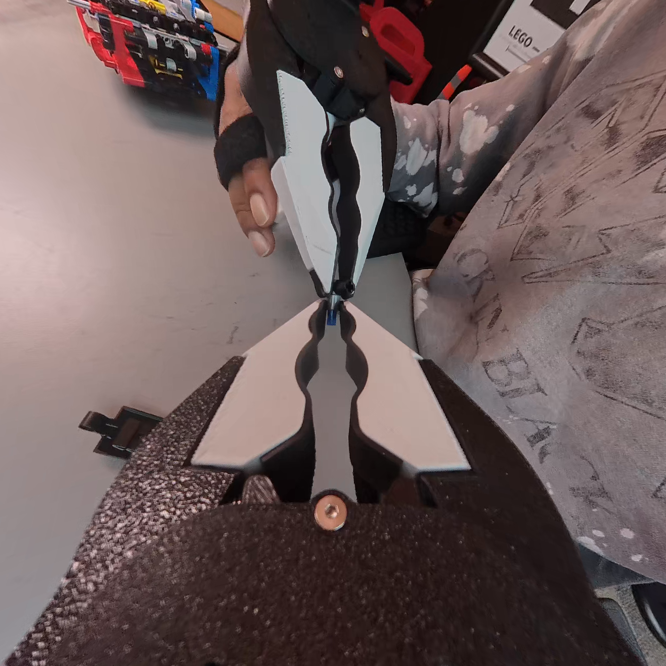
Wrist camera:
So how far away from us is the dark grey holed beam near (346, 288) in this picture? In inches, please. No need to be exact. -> 6 in
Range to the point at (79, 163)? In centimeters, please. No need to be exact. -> 22 cm
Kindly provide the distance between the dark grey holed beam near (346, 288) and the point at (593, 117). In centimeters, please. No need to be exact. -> 25 cm
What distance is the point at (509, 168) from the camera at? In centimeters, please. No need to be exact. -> 27 cm
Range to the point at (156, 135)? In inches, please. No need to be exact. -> 11 in
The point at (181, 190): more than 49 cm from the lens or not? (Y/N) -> N
